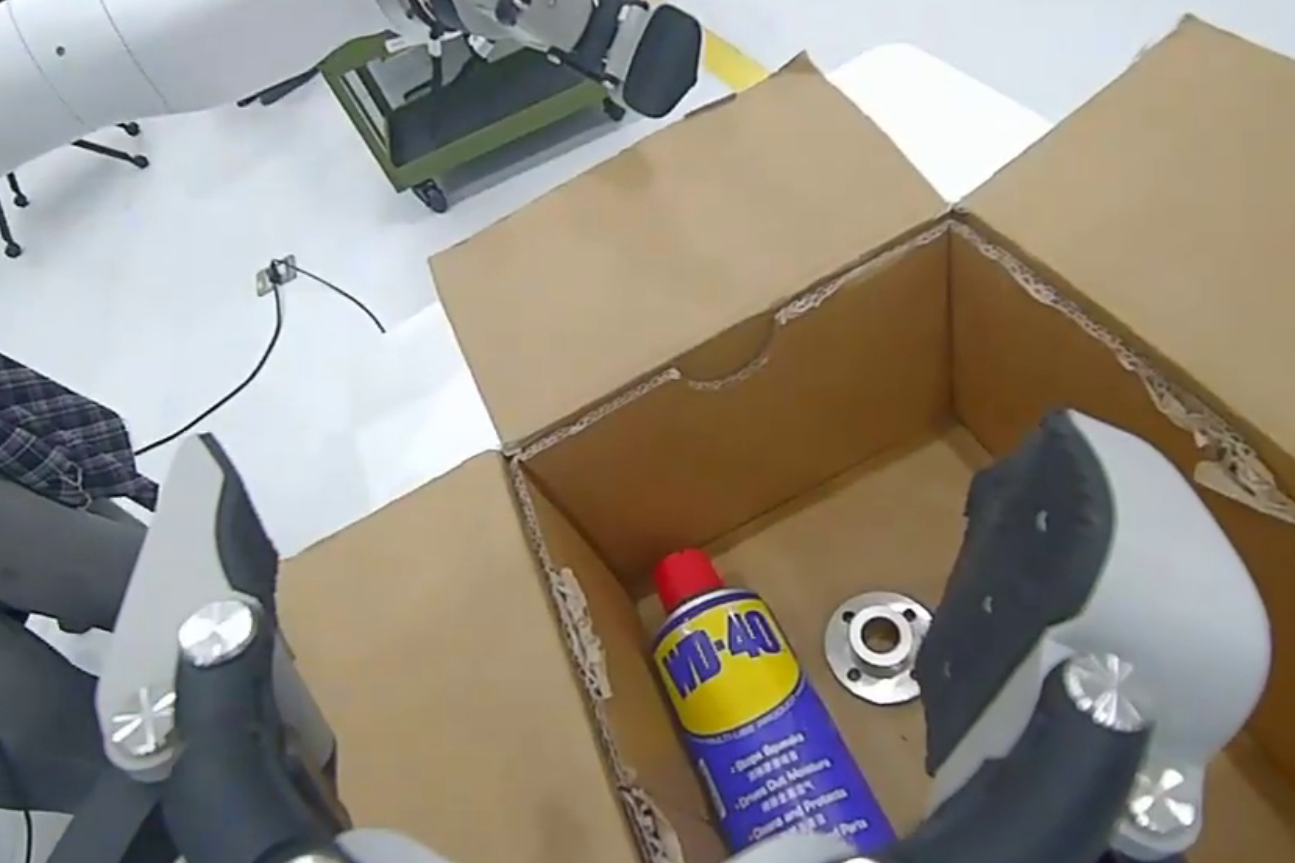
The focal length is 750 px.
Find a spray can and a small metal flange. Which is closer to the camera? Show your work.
Spray can: pixel (774, 765), depth ≈ 30.7 cm
Small metal flange: pixel (877, 634), depth ≈ 38.1 cm
Comparison: 30.7 < 38.1
Closer: spray can
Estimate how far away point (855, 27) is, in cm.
181.4
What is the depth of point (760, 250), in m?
0.346
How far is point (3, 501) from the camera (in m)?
0.644
